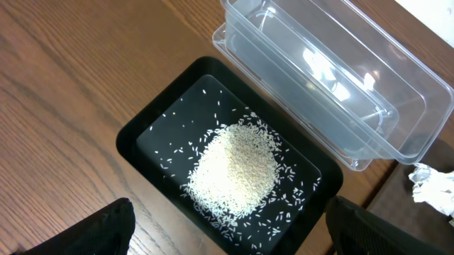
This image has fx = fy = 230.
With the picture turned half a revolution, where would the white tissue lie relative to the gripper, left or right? left
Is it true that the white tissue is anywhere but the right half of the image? no
